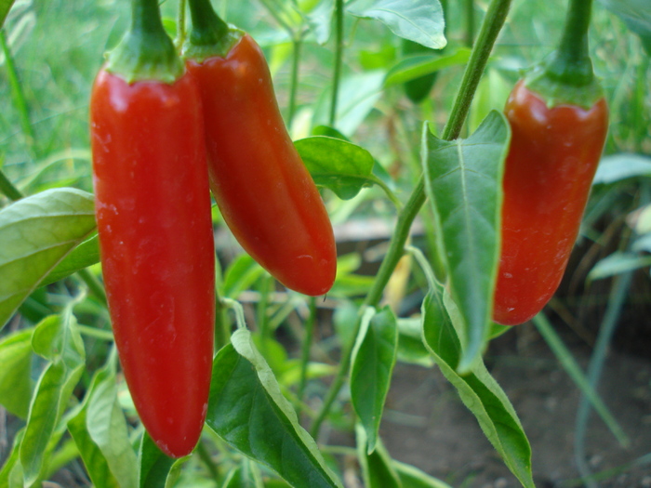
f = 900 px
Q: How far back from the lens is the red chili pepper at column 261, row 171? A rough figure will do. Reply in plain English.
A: I'd estimate 204 millimetres.
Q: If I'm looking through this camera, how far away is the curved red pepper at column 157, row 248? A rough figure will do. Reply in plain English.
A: 189 millimetres, roughly.
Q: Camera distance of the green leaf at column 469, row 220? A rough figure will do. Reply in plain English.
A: The camera is 175 millimetres from the green leaf at column 469, row 220.
